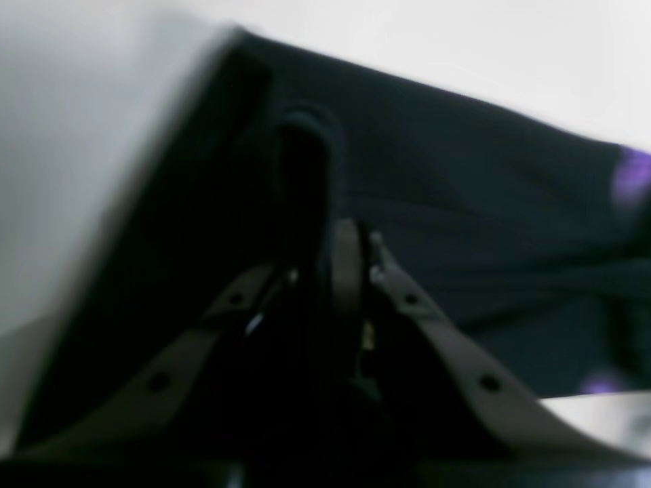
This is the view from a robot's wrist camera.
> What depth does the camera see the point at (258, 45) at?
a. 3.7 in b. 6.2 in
b
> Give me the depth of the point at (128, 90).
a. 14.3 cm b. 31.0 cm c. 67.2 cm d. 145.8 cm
a
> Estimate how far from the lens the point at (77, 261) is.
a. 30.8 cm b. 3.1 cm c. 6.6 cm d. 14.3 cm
d
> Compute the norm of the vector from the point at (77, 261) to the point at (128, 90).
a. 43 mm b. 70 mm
b
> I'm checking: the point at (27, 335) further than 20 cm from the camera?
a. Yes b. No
b
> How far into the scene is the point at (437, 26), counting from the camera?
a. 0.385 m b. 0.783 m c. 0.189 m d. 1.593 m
c
